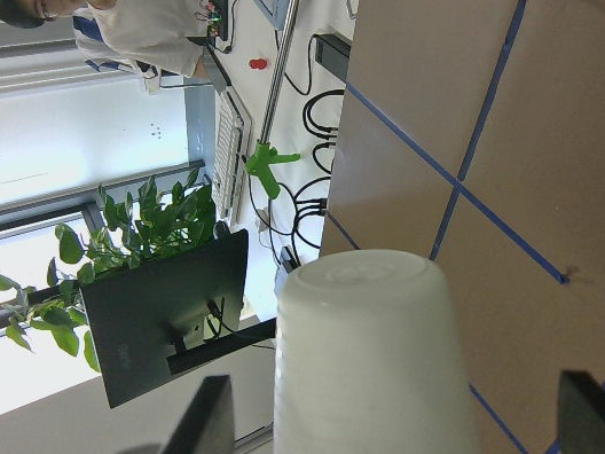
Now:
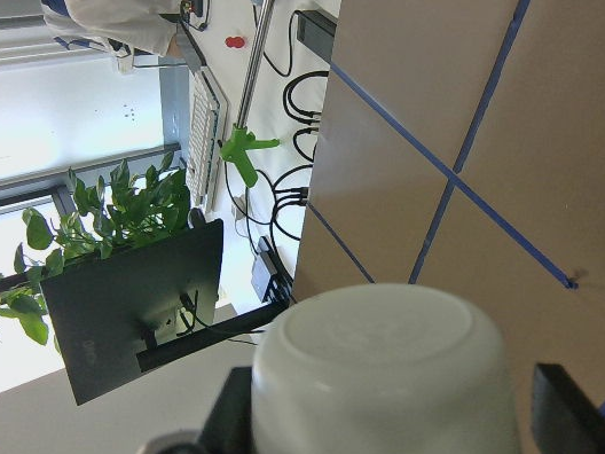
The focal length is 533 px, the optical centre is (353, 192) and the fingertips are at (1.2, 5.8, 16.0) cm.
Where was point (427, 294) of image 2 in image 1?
[401, 255]
